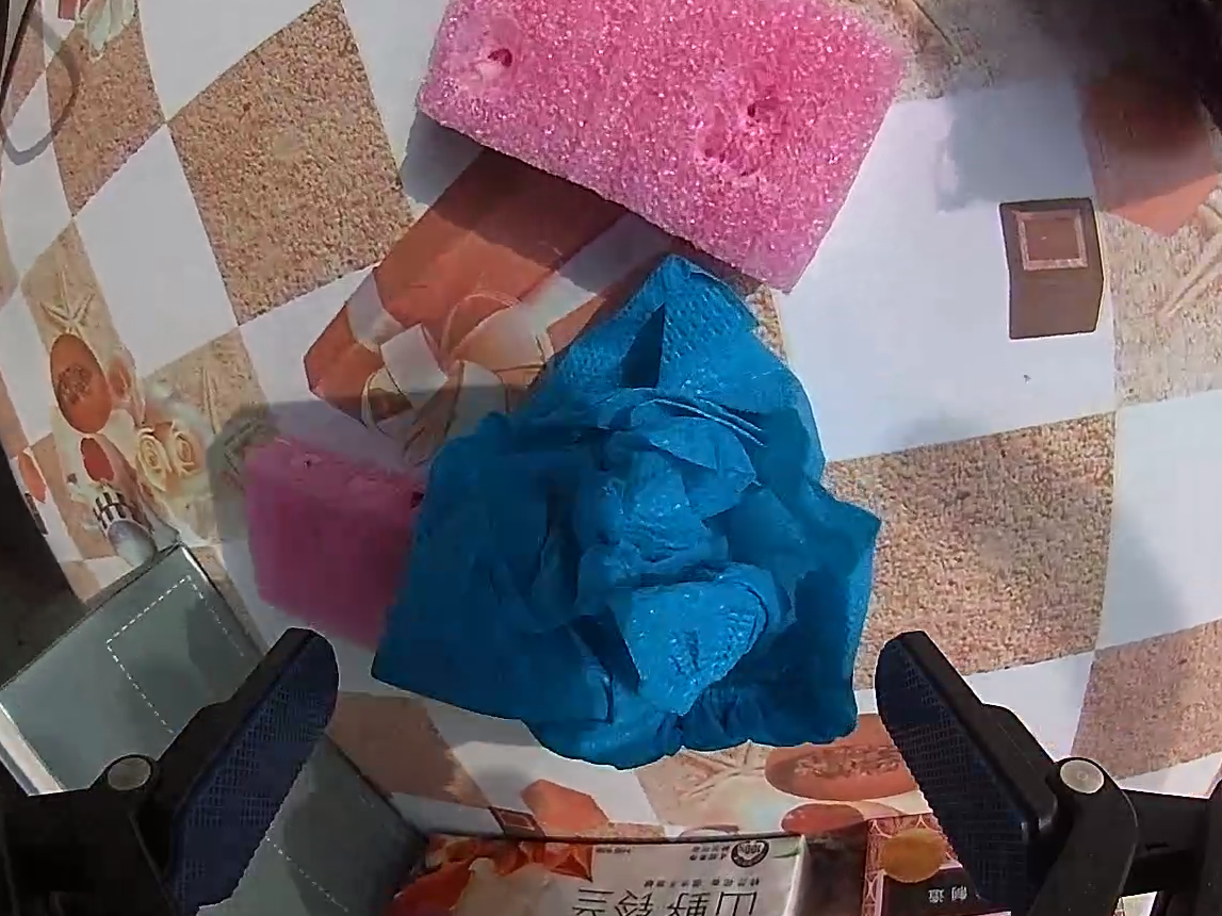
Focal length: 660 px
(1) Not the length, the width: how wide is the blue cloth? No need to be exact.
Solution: 8 centimetres
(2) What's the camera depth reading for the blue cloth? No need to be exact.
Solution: 10 centimetres
